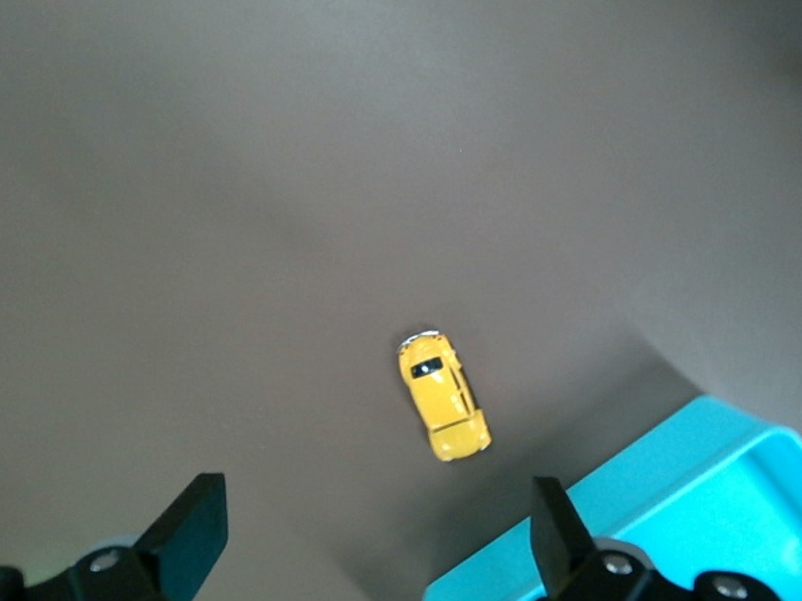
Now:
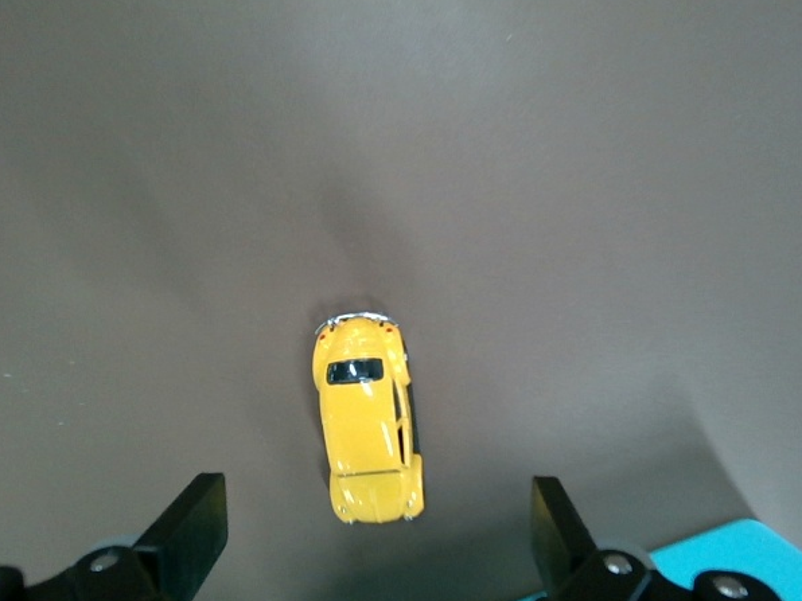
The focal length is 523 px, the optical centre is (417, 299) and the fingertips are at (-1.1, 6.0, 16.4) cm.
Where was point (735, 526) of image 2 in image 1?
[693, 403]
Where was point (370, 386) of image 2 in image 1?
[437, 374]
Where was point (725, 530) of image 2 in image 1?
[688, 407]
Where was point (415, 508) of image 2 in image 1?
[486, 441]
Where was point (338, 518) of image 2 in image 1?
[440, 460]
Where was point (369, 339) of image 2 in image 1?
[429, 347]
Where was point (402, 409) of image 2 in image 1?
[460, 382]
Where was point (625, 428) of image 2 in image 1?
[602, 360]
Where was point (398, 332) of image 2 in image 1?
[446, 338]
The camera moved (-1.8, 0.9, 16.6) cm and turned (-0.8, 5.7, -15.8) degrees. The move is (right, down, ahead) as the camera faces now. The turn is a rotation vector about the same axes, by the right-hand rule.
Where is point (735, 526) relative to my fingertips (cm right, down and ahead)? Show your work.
In image 1: (693, 403)
Lens distortion: small
With the camera's turn undone = (693, 403) rotated by (0.8, -5.7, 15.8) degrees = (594, 452)
Parallax in x = 594 - 735 = -141 px
Pixels from centre = 594 - 417 = 177 px
Depth = (focal length * move right - pixels from centre * move ahead) / parallax = (523 * (-1.8) - 177 * 16.6) / (-141) = (-941.4 - 2938.2) / (-141) = -3879.6 / (-141) = 27.5 cm
Right of the camera: about 16.9 cm
Down from the camera: about 12.1 cm
Offset = (right, down, depth) - fingertips = (16.9, 12.1, 27.5) - (-1.1, 6.0, 16.4) = (18.0, 6.1, 11.1) cm
Between the fingers? no
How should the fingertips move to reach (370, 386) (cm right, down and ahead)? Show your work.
In image 1: (437, 374)
Lens distortion: small
With the camera's turn undone = (437, 374) rotated by (0.8, -5.7, 15.8) degrees = (365, 362)
Parallax in y = 362 - 386 = -24 px
Pixels from centre = 362 - 299 = 63 px
Depth = (focal length * move down - pixels from centre * move ahead) / parallax = (523 * 0.9 - 63 * 16.6) / (-24) = (470.7 - 1045.8) / (-24) = -575.1 / (-24) = 24.0 cm
Right of the camera = (x - centre x) * depth / focal length = (370 - 417) * 24.0 / 523 = -2.2 cm
Down from the camera = (y - centre y) * depth / focal length = (386 - 299) * 24.0 / 523 = 4.0 cm
Offset = (right, down, depth) - fingertips = (-2.2, 4.0, 24.0) - (-1.1, 6.0, 16.4) = (-1.1, -2.0, 7.6) cm
Between the fingers? no
